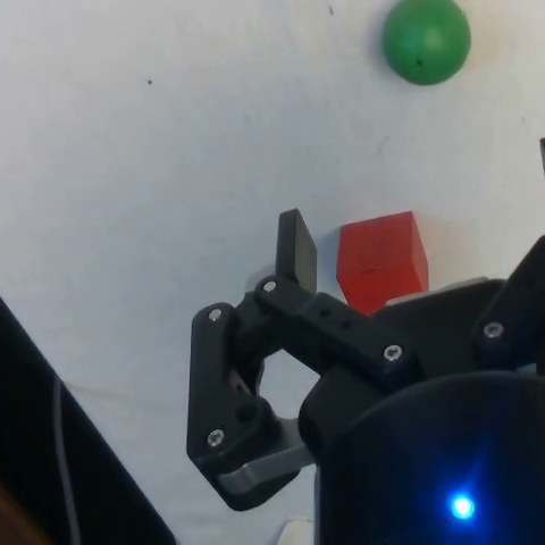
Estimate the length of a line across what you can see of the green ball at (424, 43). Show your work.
True size ≈ 4.3 cm
Edge pixels: (382, 43), (470, 43)
Size in pixels = 470 − 382 = 88 px
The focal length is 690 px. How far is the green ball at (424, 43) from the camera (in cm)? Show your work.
Distance from the camera = focal length × true size / size in pixels = 690 × 4.3 / 88 = 33.7 cm
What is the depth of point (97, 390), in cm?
59.8
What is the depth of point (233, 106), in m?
0.404
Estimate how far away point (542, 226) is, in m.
0.447
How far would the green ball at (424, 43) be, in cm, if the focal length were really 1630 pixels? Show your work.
Distance from the camera = focal length × true size / size in pixels = 1630 × 4.3 / 88 = 79.6 cm
